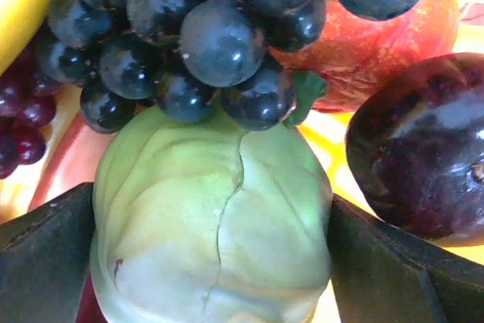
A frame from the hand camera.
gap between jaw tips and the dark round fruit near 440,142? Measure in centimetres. 8.0 cm.
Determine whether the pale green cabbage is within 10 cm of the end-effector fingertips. Yes.
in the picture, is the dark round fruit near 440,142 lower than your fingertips No.
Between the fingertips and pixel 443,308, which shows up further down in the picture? Pixel 443,308.
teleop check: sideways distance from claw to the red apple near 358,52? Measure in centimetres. Right: 4.1 cm.
